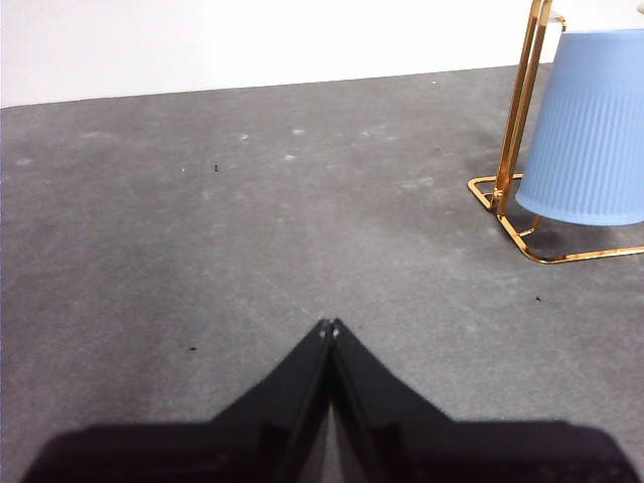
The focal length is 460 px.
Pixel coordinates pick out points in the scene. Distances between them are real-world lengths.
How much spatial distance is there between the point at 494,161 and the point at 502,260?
166 mm

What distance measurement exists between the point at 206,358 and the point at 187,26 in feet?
1.742

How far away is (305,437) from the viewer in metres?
0.090

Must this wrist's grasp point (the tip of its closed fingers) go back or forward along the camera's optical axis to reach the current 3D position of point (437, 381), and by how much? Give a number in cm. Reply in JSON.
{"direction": "forward", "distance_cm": 11.4}

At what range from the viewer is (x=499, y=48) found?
72.2cm

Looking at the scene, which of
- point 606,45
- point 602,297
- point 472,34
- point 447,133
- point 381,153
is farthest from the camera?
point 472,34

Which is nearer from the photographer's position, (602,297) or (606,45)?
(606,45)

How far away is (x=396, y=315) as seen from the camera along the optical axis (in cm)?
28.8

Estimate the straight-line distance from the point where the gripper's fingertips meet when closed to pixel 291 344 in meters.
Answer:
0.144

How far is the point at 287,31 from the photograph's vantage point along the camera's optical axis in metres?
0.656

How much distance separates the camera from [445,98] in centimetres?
61.8

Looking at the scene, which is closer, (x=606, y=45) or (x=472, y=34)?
(x=606, y=45)

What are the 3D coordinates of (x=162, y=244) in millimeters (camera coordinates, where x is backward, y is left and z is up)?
(-357, 130, -2)

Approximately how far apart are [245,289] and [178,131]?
31.5 centimetres

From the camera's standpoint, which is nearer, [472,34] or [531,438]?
[531,438]

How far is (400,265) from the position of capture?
0.329 metres

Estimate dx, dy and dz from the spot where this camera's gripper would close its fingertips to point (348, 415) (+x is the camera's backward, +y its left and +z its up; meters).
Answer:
(0.041, -0.004, -0.008)

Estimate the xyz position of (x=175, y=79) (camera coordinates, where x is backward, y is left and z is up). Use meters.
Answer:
(-0.665, 0.223, 0.235)

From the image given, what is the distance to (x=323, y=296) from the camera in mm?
304

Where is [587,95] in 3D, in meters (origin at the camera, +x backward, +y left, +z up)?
(-0.261, -0.147, 0.084)

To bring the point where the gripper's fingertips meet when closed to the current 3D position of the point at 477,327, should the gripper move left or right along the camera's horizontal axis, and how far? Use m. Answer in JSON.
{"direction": "right", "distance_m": 0.090}

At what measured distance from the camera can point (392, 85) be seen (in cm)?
67.0

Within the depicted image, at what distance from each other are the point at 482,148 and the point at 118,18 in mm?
501

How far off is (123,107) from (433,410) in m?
0.655

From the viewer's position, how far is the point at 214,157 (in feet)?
1.594

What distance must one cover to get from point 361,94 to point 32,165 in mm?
412

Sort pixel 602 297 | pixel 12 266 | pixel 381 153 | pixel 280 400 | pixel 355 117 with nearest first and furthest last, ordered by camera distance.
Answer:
pixel 280 400
pixel 602 297
pixel 12 266
pixel 381 153
pixel 355 117
